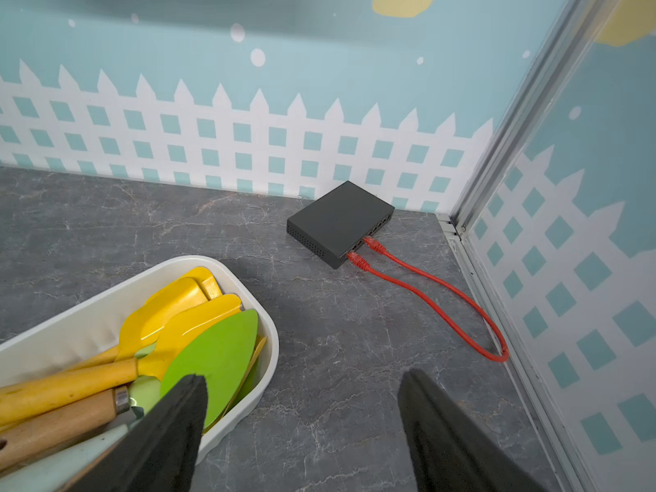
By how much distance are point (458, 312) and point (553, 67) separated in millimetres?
335

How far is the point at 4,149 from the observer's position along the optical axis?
0.451 m

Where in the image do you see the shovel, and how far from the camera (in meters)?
[190, 326], 0.263 meters

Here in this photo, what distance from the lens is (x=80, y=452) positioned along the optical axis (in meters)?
0.184

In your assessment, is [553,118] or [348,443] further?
[553,118]

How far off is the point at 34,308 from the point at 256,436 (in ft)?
0.943

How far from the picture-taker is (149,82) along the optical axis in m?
0.398

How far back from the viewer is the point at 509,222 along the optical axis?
0.474m

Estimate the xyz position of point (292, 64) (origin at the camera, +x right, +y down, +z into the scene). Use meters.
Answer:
(-0.053, -0.250, 0.398)

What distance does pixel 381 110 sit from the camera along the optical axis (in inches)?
17.59

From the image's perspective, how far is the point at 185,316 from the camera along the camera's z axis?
0.869 feet

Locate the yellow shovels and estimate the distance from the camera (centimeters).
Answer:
(169, 306), 27.2 centimeters

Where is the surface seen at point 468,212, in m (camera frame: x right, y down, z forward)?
(0.260, -0.060, 0.544)

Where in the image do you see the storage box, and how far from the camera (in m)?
[55, 341], 0.221 m

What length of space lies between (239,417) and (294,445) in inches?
2.51

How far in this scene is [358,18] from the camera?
370mm

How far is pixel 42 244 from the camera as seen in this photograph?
341 millimetres

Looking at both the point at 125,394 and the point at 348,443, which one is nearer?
the point at 125,394

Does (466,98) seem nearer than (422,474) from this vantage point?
No

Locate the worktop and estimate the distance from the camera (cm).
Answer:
(85, 222), 37.9 cm

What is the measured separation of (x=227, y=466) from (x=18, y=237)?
1.328ft
